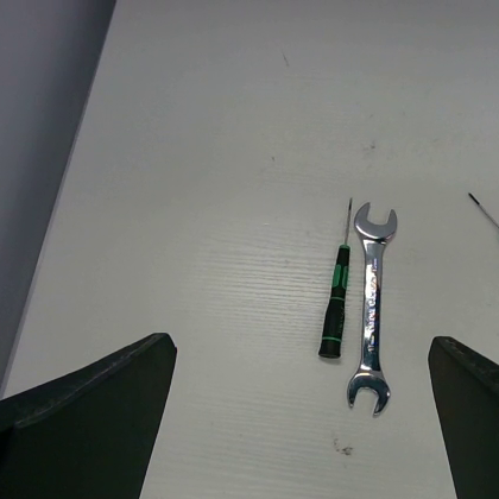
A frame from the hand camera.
<question>Before grasping the black-green screwdriver near column 334, row 303, does the gripper need to go left? Reply YES or NO.</question>
<answer>NO.</answer>
<question>Determine if the wrench near column 370, row 307 is positioned left of the end effector. Reply YES or NO.</question>
<answer>NO.</answer>
<question>What is the remaining forward travel for the fingers to reach the wrench near column 370, row 307?</question>
<answer>156 mm.</answer>
<question>How much approach distance remains between the fingertips and the black-green screwdriver near column 334, row 303?</question>
<answer>152 mm.</answer>
